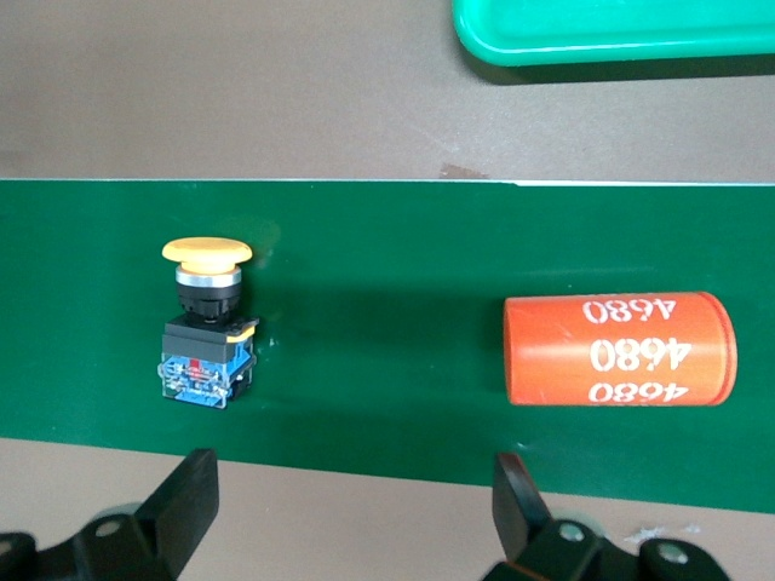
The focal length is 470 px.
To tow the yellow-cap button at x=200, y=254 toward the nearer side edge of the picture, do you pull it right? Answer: no
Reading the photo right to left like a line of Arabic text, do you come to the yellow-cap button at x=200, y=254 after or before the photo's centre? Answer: after
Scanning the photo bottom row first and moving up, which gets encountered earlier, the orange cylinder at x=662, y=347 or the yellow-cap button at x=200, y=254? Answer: the orange cylinder
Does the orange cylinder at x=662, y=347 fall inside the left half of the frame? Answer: no
